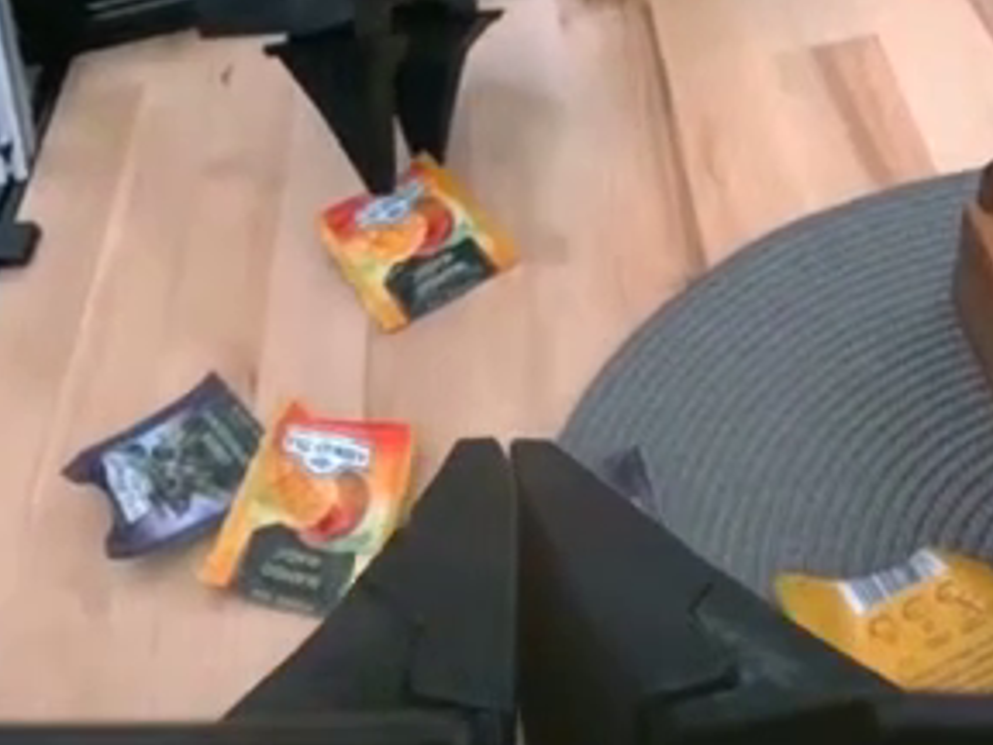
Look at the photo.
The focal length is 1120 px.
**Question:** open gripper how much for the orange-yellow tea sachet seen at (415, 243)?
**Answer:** Approximately 6.1 cm

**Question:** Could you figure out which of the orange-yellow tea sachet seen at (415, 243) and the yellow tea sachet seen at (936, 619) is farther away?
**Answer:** The orange-yellow tea sachet

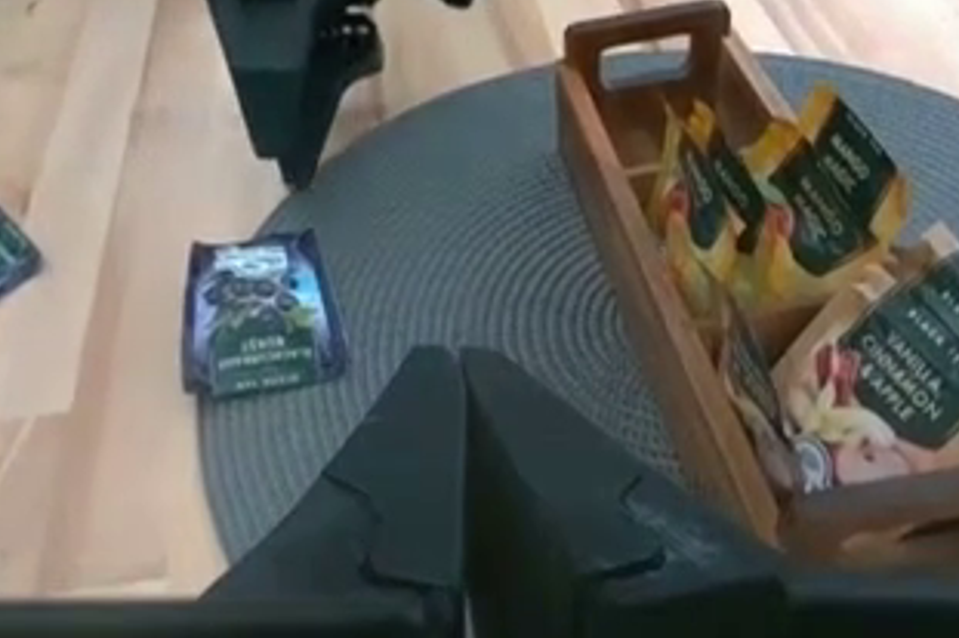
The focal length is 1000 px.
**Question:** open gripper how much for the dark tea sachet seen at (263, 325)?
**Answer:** Approximately 6.1 cm

